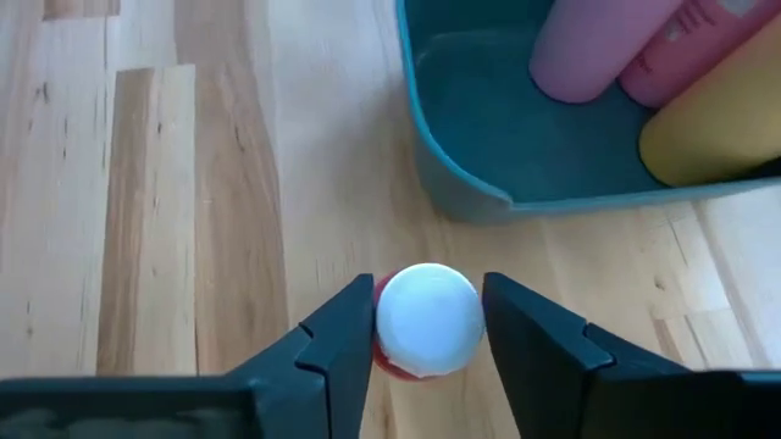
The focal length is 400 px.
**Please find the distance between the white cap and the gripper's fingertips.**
0.5 inches

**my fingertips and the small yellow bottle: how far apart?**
6.2 inches

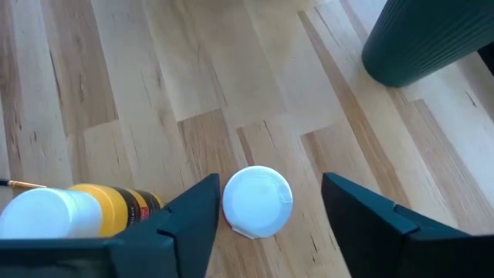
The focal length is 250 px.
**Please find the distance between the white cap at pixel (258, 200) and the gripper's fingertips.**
0.7 inches

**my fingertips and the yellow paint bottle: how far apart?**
3.2 inches

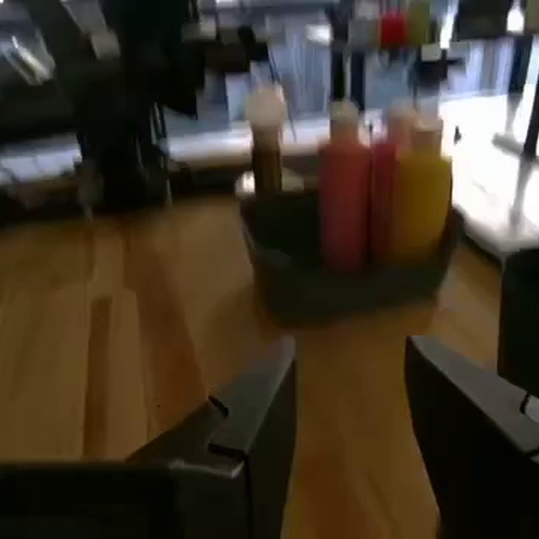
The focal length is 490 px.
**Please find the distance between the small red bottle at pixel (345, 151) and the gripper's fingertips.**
14.1 inches

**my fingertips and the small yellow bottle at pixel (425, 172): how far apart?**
12.8 inches

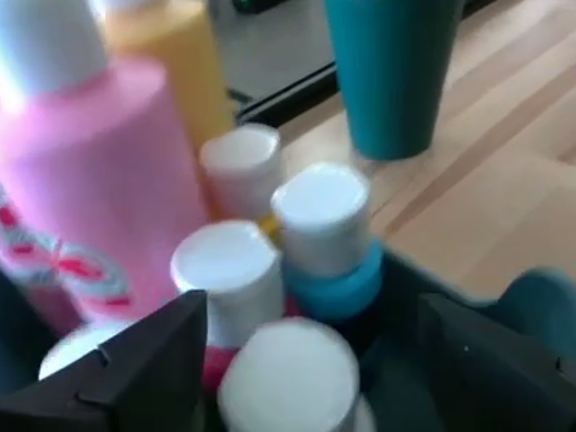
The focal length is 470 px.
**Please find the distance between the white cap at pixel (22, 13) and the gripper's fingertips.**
3.5 inches

